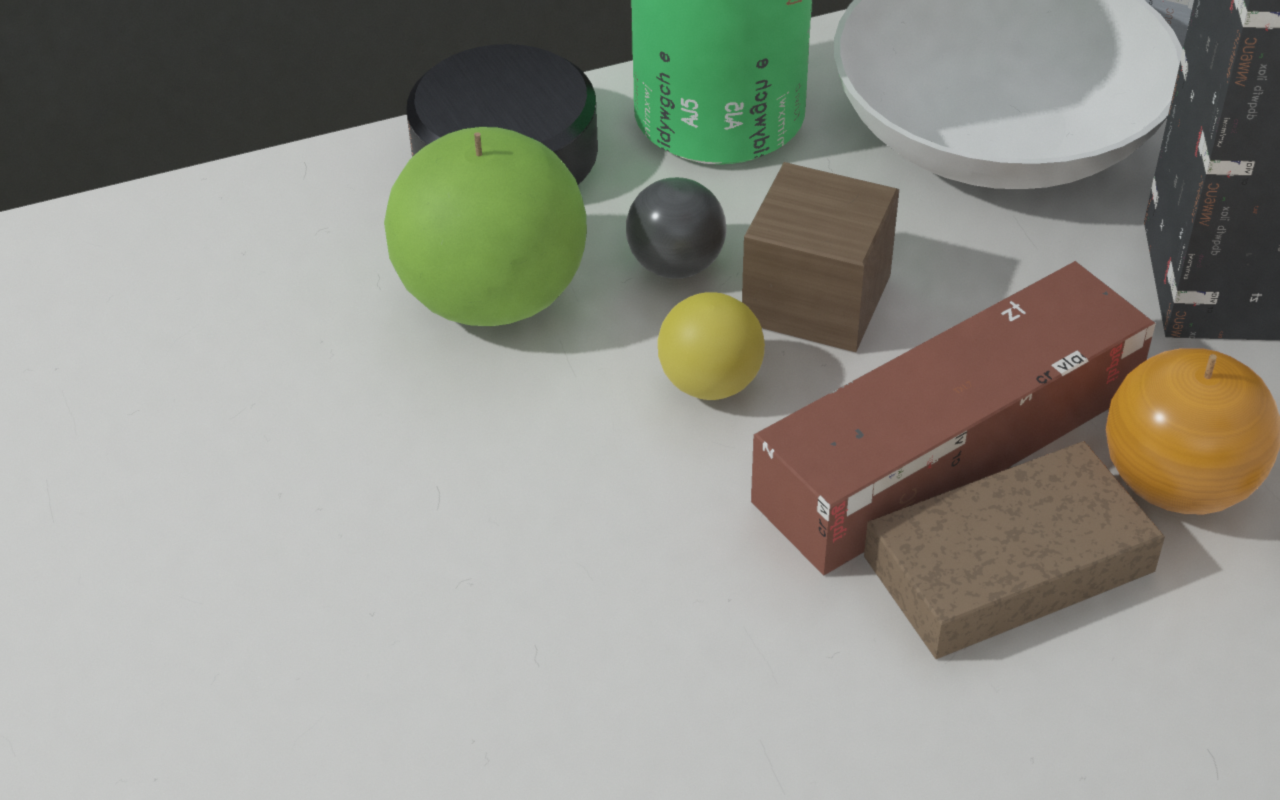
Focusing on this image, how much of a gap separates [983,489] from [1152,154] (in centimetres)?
24.6

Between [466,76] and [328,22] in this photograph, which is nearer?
[466,76]

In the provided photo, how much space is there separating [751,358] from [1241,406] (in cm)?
18.5

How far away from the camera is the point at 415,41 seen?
133.1cm

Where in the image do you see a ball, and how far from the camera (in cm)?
(711,346), 75.9 cm

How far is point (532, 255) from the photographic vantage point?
77.4 centimetres

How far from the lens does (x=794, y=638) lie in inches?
27.82

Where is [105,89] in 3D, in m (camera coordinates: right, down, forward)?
(-0.347, -0.202, 1.270)

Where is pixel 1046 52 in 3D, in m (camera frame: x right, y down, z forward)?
(0.193, -0.165, 0.929)

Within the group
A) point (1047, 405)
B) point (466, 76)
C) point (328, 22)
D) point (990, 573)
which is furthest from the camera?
point (328, 22)

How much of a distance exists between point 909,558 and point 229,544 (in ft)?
0.837

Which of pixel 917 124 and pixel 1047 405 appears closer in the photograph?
pixel 1047 405

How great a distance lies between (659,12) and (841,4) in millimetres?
636

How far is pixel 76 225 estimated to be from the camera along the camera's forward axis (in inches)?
34.24

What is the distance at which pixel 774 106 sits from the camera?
87.0 centimetres

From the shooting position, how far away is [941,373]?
742 millimetres

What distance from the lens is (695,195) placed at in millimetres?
814

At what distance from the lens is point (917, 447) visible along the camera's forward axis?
2.350 feet
